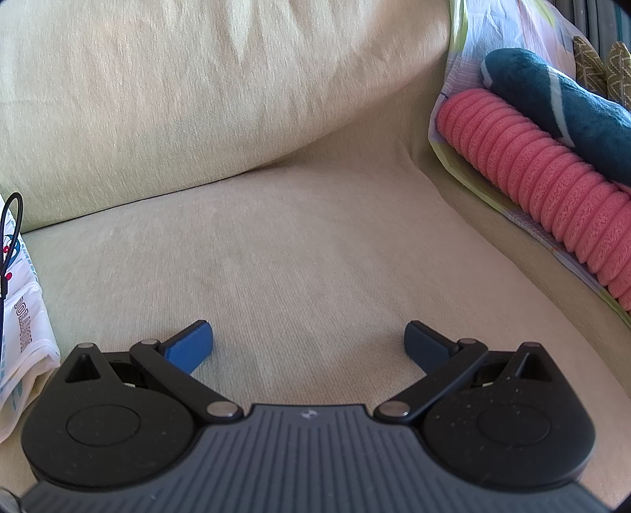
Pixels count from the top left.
Question: Along the viewing direction, how far away is the surface at 389,325 (inches)? Roughly is fine. Answer in JSON.
Answer: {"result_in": 5}

Question: From this vantage point, how far off is the surface at 239,158 (inches)? Roughly is fine. Answer in JSON.
Answer: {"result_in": 10}

Question: What depth does the camera see the surface at 485,134 at (inches)? Roughly is fine. Answer in JSON.
Answer: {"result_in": 9}

Question: I'm checking: the surface at 237,231 further than 18 inches from the camera? Answer in JSON.
Answer: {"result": false}

